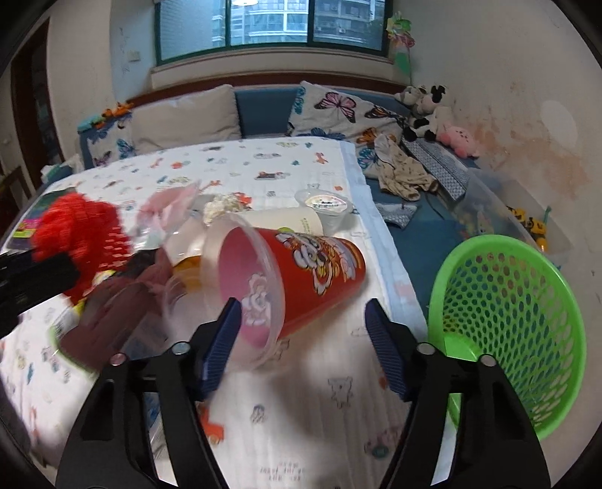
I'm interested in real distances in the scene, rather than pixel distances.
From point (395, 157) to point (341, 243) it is 96.8 cm.
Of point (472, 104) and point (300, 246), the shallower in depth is point (300, 246).
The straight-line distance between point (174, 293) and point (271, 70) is 186.5 cm.
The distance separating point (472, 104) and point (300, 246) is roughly 125.5 cm.
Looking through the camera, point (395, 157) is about 96.8 cm away.
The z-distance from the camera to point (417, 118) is 104.6 cm.
